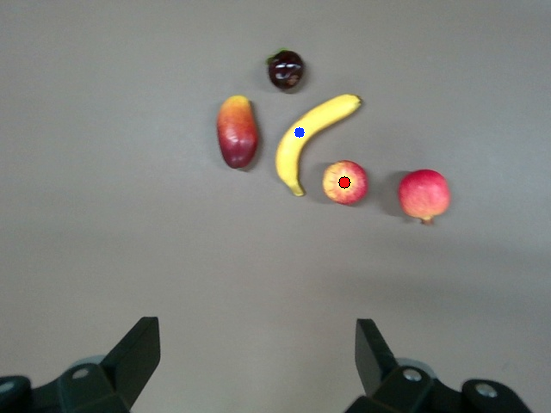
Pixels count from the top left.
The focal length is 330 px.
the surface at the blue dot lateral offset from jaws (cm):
4 to the right
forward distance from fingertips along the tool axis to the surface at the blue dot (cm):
40
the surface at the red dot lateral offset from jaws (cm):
11 to the right
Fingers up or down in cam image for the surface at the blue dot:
up
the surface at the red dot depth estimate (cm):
52
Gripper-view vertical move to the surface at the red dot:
up
